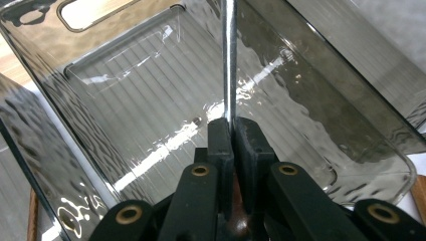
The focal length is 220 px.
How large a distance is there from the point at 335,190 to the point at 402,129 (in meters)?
0.081

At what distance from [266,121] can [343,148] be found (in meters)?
0.076

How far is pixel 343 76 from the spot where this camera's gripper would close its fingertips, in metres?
0.108

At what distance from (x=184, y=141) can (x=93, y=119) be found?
0.289 feet

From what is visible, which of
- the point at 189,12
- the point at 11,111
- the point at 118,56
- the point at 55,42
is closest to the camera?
the point at 11,111

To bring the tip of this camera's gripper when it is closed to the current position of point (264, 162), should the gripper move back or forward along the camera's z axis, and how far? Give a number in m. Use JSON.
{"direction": "back", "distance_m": 0.040}

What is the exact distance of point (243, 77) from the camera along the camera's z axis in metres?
0.231

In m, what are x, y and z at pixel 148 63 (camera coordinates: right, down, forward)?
(-0.068, -0.060, 0.228)

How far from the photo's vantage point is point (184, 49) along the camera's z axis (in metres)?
0.236

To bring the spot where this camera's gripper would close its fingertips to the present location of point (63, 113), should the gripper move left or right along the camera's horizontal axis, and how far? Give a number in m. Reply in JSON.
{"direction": "left", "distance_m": 0.103}

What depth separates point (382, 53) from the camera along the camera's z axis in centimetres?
25.5

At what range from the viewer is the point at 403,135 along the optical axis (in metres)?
0.148

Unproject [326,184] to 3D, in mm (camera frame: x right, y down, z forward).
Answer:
(106, 60, 204)

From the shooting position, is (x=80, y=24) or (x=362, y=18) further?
(x=362, y=18)

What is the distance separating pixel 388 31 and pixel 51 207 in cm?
36.2

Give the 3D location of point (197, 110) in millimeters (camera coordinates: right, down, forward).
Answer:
(-15, -10, 216)

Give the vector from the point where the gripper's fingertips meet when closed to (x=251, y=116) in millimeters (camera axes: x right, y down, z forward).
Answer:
(29, -12, 105)

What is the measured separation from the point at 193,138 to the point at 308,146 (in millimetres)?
113

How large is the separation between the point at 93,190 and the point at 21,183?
2.54 inches

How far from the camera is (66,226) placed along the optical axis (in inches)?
4.55

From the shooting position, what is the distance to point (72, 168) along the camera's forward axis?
0.569ft

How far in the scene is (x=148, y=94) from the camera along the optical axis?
217 mm

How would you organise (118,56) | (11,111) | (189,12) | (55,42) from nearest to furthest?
1. (11,111)
2. (55,42)
3. (118,56)
4. (189,12)

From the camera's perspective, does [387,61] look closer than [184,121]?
No

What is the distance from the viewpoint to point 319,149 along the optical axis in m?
0.214

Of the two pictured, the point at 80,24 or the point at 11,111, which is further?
the point at 80,24

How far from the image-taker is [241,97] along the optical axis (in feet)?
0.734
